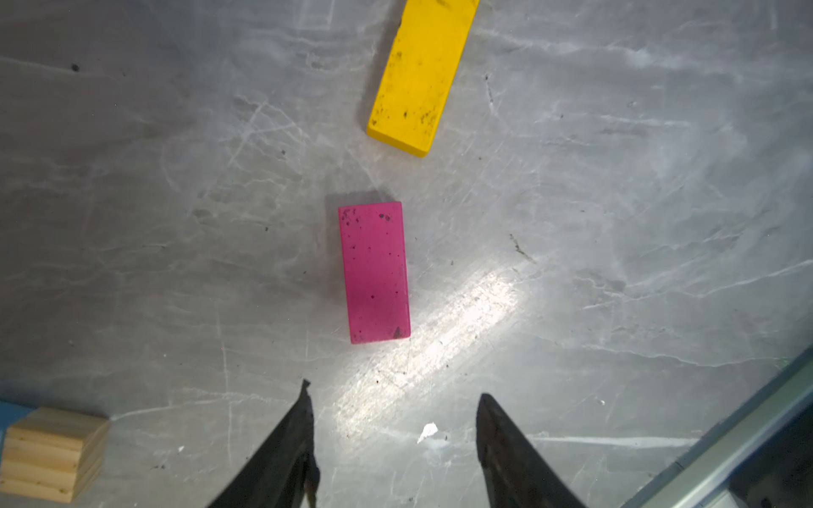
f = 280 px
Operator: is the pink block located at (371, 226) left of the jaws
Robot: yes
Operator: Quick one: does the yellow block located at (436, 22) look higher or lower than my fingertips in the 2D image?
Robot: higher
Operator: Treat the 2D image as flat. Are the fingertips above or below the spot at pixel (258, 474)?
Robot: above
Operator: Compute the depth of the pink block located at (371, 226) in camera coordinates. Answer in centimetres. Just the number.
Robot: 13
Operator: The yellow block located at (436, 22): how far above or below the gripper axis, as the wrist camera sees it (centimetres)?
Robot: up 11
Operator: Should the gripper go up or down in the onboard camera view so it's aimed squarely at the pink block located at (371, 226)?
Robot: up
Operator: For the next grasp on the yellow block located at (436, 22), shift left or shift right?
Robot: right
